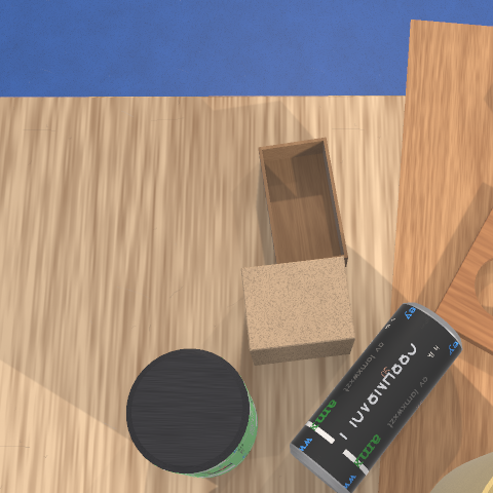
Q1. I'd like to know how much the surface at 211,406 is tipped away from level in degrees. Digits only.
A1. 0

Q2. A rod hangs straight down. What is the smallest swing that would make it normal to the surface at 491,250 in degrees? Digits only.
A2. 0

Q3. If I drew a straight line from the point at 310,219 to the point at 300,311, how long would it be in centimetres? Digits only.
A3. 11

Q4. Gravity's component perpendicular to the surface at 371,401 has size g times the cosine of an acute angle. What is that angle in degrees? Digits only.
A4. 3

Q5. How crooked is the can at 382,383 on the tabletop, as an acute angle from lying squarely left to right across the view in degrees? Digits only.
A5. 50

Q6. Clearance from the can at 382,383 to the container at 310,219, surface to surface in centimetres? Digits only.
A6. 5

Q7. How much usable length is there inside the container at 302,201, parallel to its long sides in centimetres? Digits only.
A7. 9

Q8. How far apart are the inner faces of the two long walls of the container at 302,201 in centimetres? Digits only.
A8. 5

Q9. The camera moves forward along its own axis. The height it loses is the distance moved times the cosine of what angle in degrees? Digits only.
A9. 17

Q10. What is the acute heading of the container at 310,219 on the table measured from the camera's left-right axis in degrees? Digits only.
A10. 82

